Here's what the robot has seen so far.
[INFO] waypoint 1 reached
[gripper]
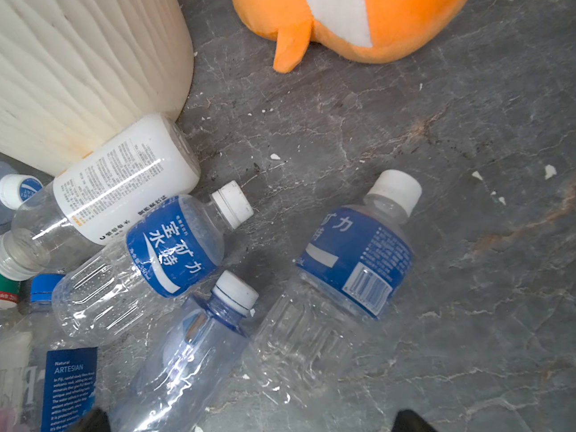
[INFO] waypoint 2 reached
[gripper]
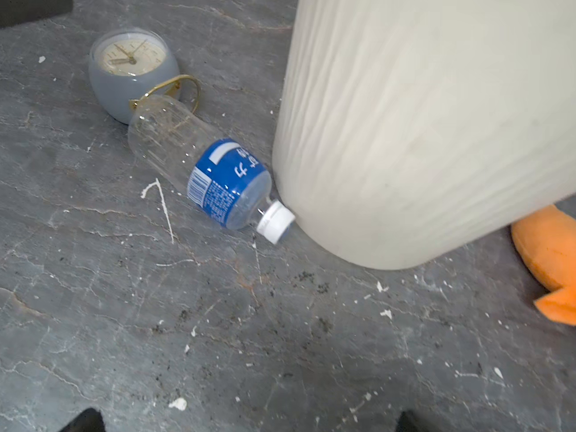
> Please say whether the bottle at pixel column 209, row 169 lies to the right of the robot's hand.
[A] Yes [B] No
B
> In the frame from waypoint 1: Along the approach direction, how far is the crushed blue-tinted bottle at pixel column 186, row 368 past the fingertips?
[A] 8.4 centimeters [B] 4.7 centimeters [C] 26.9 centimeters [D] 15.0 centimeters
A
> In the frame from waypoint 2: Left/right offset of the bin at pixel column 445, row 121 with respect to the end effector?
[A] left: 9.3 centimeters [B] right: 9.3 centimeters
B
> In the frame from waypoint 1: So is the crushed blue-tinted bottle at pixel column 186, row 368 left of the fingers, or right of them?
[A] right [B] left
B
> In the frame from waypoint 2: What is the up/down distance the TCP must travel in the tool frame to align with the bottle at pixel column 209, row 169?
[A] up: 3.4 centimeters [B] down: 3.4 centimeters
A
